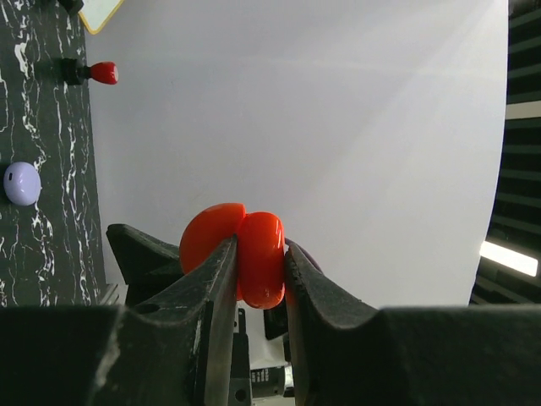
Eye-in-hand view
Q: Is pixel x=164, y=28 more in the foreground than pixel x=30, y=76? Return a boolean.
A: False
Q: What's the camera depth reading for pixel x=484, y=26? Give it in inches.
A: 30.1 inches.
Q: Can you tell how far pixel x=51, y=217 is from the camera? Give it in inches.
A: 18.3 inches.
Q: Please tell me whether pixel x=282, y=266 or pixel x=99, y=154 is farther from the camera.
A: Pixel x=99, y=154.
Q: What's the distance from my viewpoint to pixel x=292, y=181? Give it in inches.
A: 30.1 inches.
